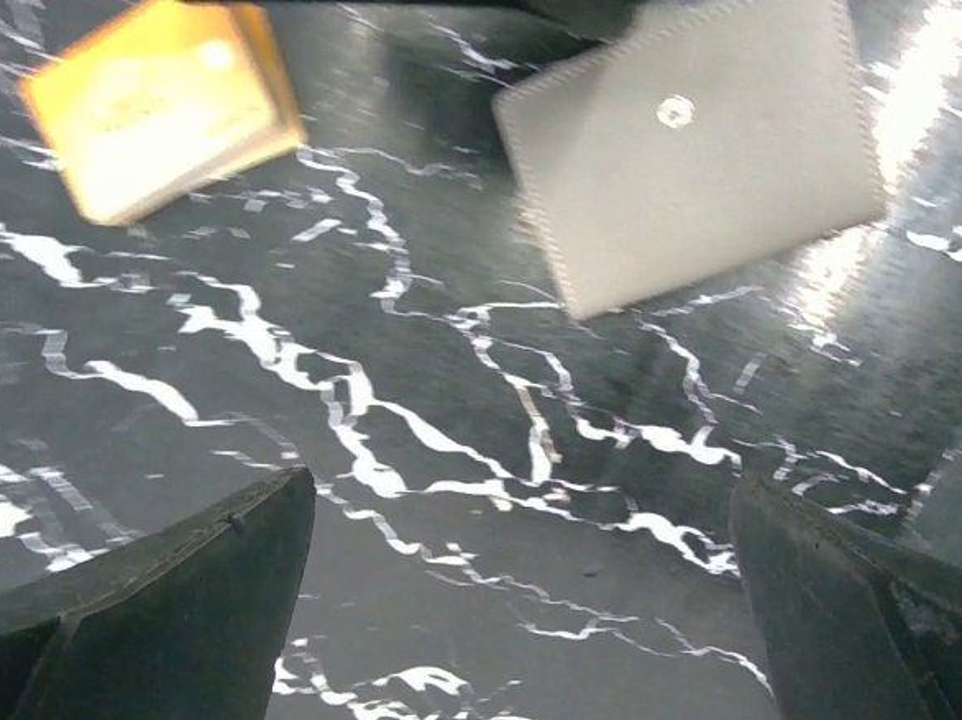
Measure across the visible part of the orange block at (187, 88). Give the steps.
True size ≈ 9.3 cm
Opposite edges: (51, 150), (276, 49)
Size in pixels = √((276 − 51)² + (150 − 49)²) = 247 px
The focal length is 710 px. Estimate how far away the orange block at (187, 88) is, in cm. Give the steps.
Distance from the camera = focal length × true size / size in pixels = 710 × 9.3 / 247 = 26.7 cm
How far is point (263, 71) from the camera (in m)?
0.25
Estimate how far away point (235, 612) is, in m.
0.11
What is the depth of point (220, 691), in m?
0.11
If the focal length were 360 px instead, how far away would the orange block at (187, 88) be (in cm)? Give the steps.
Distance from the camera = focal length × true size / size in pixels = 360 × 9.3 / 247 = 13.6 cm
